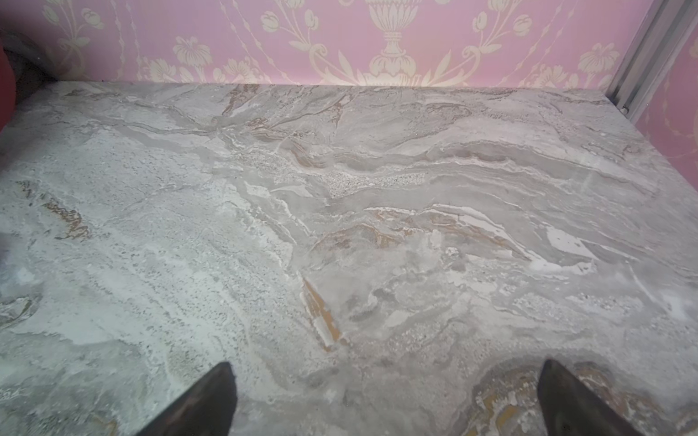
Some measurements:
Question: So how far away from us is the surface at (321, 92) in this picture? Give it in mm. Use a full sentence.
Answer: The z-distance from the camera to the surface at (321, 92) is 399 mm.

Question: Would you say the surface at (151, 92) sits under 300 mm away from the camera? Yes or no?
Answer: no

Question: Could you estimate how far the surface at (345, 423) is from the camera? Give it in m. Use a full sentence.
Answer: The z-distance from the camera to the surface at (345, 423) is 0.163 m.

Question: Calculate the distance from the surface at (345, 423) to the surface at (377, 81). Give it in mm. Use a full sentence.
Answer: The 3D distance between the surface at (345, 423) and the surface at (377, 81) comes to 393 mm.

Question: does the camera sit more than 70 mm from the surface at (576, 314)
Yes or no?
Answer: yes

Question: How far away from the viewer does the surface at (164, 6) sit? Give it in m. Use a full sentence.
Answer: Measured from the camera, the surface at (164, 6) is 0.407 m away.

